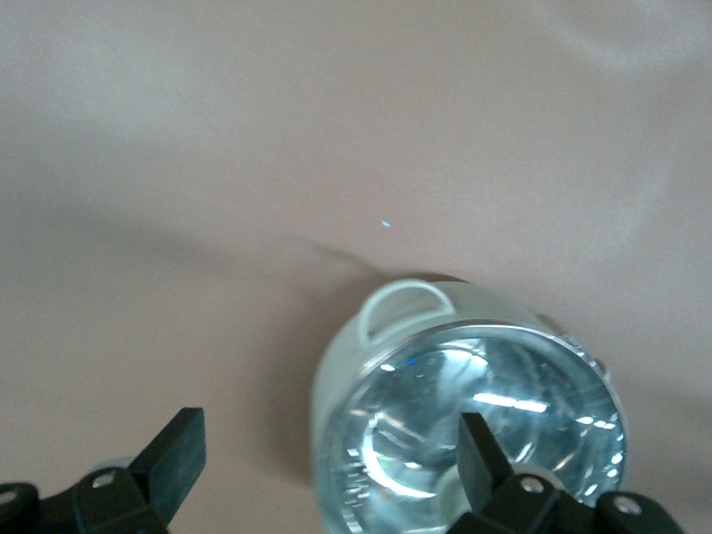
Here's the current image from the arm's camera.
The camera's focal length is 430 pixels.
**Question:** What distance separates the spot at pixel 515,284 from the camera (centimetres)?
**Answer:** ~44.0 cm.

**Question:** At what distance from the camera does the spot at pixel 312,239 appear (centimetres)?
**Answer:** ~41.7 cm.

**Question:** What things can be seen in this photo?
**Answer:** A pot with a clear lid, black gripper fingers

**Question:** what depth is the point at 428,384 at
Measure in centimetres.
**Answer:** ~41.8 cm.

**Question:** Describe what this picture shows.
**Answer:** A pale round pot with a loop handle and a shiny see-through lid sits on a plain beige surface, with two black gripper fingers at the bottom of the view.

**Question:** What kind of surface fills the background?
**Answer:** It is a plain, smooth, slightly shiny beige or greyish surface.

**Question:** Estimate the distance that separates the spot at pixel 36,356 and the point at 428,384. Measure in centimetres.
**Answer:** ~38.4 cm.

